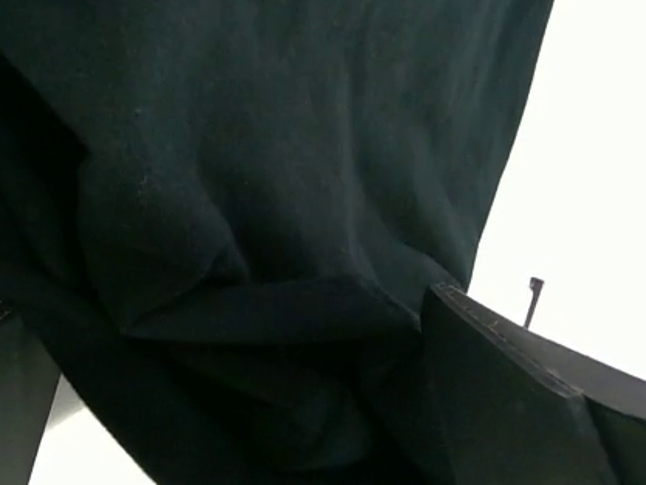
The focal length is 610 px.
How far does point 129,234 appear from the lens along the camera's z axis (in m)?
0.11

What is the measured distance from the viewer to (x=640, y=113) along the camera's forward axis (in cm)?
67.7

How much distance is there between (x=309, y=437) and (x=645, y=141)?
671mm

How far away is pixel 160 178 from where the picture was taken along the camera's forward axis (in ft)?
0.35

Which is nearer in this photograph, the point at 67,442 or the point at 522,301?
the point at 67,442

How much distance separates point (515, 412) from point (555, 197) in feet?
2.25

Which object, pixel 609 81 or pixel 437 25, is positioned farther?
pixel 609 81

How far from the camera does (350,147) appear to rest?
0.18 metres

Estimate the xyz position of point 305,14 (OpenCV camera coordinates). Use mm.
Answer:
(-4, -57, 149)

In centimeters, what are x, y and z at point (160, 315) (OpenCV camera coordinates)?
(-3.1, 1.4, 11.5)

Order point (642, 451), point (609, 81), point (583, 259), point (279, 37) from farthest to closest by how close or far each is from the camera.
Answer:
point (583, 259), point (609, 81), point (279, 37), point (642, 451)

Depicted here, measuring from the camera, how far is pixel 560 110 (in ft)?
1.90

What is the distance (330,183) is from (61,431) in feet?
0.33

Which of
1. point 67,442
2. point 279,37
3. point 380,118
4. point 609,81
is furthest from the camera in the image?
point 609,81

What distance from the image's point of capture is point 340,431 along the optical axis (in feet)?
0.46

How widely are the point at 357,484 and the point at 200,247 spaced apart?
0.256 ft

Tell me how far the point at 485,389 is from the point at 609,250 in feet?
2.36

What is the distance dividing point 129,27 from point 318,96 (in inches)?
2.76

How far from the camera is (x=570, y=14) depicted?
0.48 metres

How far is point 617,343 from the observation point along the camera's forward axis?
0.80 m

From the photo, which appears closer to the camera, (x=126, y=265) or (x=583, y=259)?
(x=126, y=265)

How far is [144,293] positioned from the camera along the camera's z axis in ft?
0.37

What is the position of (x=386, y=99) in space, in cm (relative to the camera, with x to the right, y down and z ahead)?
(2.0, -4.7, 19.9)
